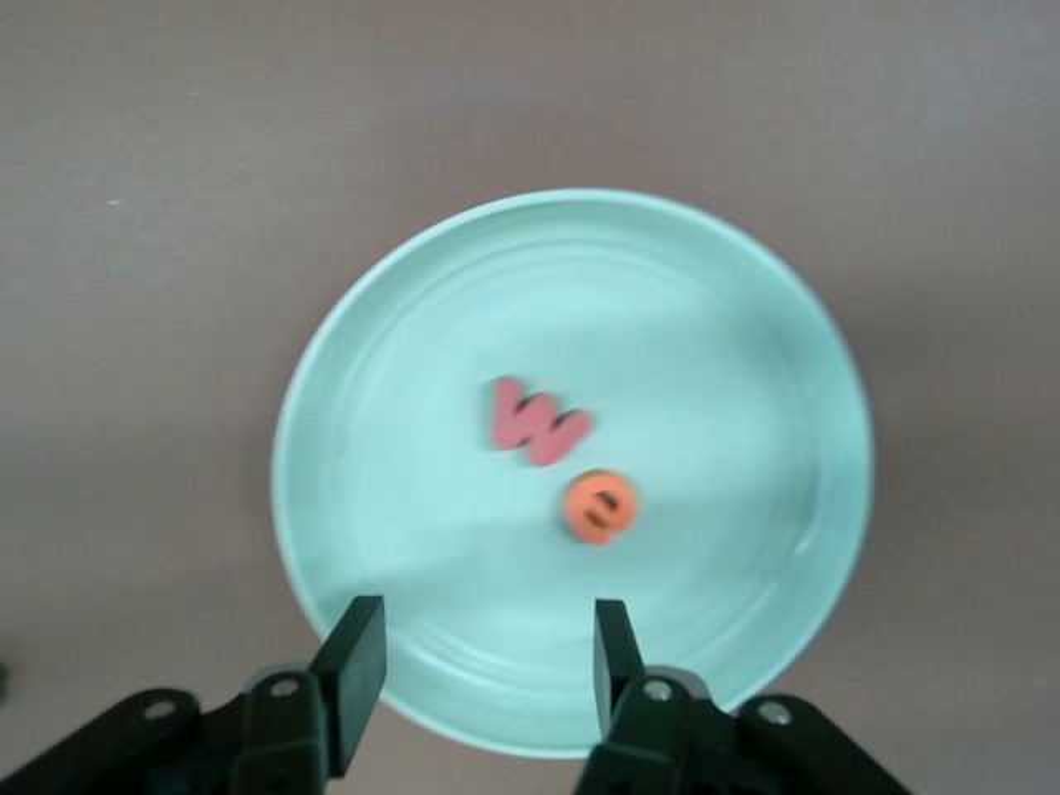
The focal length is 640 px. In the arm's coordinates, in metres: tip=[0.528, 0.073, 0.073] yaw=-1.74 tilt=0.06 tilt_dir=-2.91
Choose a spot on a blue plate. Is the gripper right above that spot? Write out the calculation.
Blue plate: at (631, 307)
Going straight down, the gripper lands at: (497, 528)
Offset right in the picture ≈ 0.047 m
Offset up in the picture ≈ 0.080 m
Picture right, in the arm's axes = (cos(yaw), sin(yaw)) = (cos(-1.74), sin(-1.74)) = (-0.168, -0.986)
Picture up, in the arm's axes = (-sin(yaw), cos(yaw)) = (0.986, -0.168)
Move = offset right × picture right + offset up × picture up = 0.047 × (-0.168, -0.986) + 0.080 × (0.986, -0.168) = (0.071, -0.060) m
Goal = tip + move = (0.528, 0.073) + (0.071, -0.060) = (0.599, 0.013) m
Distance to move = √(0.071² + (-0.060)²) = 0.093 m
Lined up (within 0.02 m)? 0.093 ≥ 0.02, so no
